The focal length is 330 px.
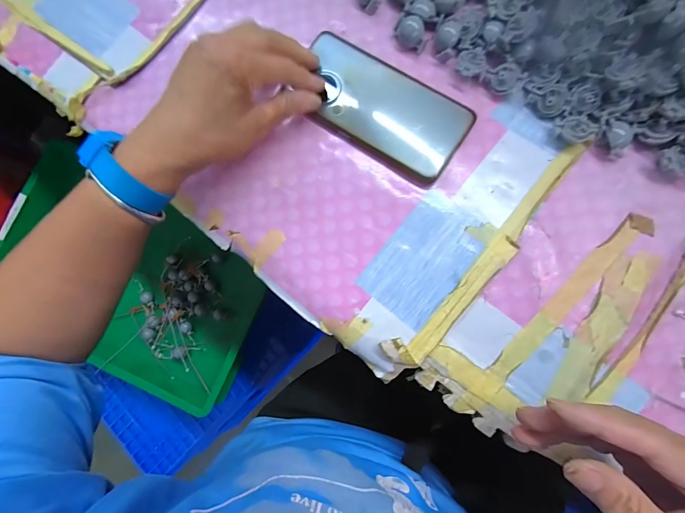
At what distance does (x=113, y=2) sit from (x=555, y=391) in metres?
0.557

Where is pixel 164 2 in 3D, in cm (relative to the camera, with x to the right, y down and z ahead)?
(-18.4, -26.2, 34.4)

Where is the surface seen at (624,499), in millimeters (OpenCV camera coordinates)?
(151, 130, 179)

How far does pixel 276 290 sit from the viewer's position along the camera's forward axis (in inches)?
12.15

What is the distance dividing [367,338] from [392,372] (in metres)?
0.035

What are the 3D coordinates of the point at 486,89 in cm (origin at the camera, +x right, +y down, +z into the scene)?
(13.0, -15.2, 30.3)

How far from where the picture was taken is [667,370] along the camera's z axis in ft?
0.879

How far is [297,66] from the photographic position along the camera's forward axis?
0.884 feet

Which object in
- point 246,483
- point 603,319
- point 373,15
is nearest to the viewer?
point 246,483

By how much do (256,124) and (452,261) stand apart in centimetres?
19.7

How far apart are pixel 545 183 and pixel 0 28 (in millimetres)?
574

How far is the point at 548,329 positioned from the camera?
27.0cm

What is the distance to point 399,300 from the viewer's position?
28.8 centimetres

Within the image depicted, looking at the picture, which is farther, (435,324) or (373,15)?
(373,15)

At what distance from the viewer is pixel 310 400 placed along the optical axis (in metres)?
0.488

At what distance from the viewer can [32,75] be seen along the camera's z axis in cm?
35.4

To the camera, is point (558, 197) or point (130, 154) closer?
point (130, 154)

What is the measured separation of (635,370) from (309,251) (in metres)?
0.286

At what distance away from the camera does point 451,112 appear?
0.297 meters

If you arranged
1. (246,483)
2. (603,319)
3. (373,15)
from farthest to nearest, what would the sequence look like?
1. (373,15)
2. (603,319)
3. (246,483)

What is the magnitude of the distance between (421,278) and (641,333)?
0.181m

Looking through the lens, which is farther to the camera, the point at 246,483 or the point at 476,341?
the point at 476,341

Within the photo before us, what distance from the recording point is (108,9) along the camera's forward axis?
34.8cm
